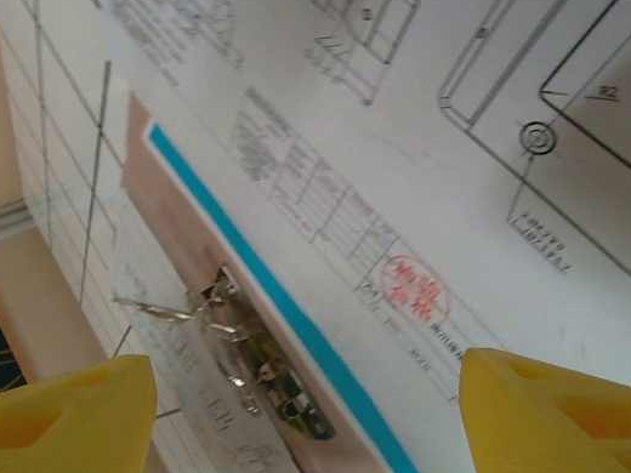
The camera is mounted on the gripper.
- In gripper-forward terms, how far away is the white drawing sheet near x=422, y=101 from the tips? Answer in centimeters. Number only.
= 5
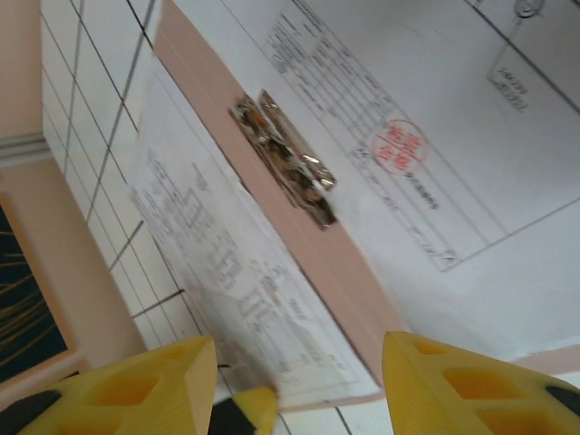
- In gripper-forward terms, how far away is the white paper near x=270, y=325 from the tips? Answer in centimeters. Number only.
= 16
